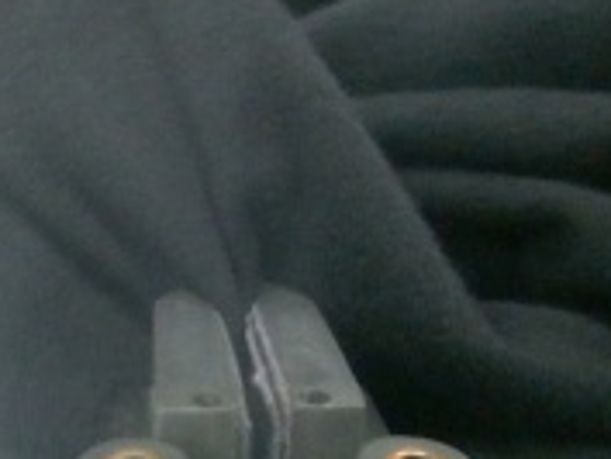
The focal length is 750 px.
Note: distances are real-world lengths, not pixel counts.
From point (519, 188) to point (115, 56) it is 0.071 metres.
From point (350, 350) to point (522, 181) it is 0.041 metres.
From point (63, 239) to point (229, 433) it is 0.053 metres.
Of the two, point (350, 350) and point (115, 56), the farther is point (115, 56).
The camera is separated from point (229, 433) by 0.075 metres.
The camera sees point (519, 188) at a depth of 0.124 metres.
